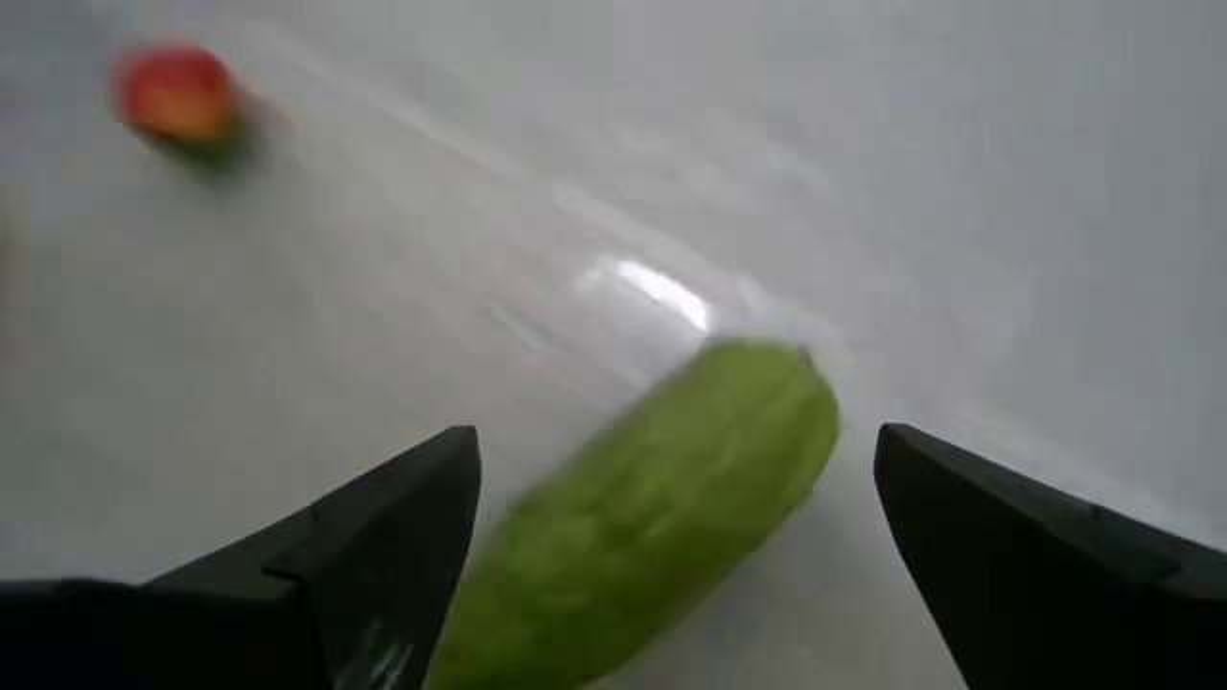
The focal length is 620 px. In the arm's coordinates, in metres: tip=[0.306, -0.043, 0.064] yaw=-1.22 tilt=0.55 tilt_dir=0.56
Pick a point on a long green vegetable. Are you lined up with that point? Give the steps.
Long green vegetable: at (652, 501)
Where the gripper would land: (684, 452)
Error right in the picture: about -0.007 m
Error up in the picture: about -0.010 m
Picture right, in the arm's axes = (cos(yaw), sin(yaw)) = (cos(-1.22), sin(-1.22)) = (0.344, -0.939)
Picture up, in the arm's axes = (-sin(yaw), cos(yaw)) = (0.939, 0.344)
Move = error right * picture right + error up * picture up = -0.007 * (0.344, -0.939) + (-0.010) * (0.939, 0.344) = (-0.012, 0.003) m
Target = tip + move = (0.306, -0.043) + (-0.012, 0.003) = (0.294, -0.040) m
Length of the move = sqrt((-0.012)^2 + 0.003^2) = 0.012 m
Lined up (within 0.02 m)? 0.012 < 0.02, so yes
